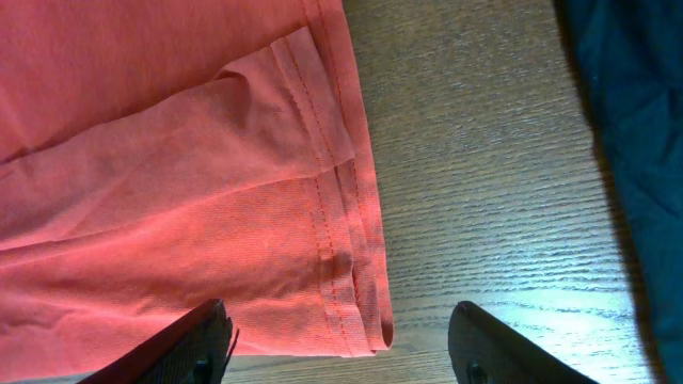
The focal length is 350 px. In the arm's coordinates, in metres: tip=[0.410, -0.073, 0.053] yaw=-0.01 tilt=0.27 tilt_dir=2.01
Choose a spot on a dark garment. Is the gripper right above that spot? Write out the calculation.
Dark garment: at (624, 31)
Going straight down, the gripper lands at: (354, 250)
Gap right in the picture ≈ 0.089 m
Gap up in the picture ≈ 0.083 m
Picture right, in the arm's axes = (cos(yaw), sin(yaw)) = (cos(-0.01), sin(-0.01)) = (1.000, -0.010)
Picture up, in the arm's axes = (-sin(yaw), cos(yaw)) = (0.010, 1.000)
Move = gap right × picture right + gap up × picture up = 0.089 × (1.000, -0.010) + 0.083 × (0.010, 1.000) = (0.090, 0.082) m
Target = tip + move = (0.410, -0.073) + (0.090, 0.082) = (0.500, 0.009) m
Length of the move = √(0.090² + 0.082²) = 0.122 m
Lined up (within 0.02 m)? 0.122 ≥ 0.02, so no
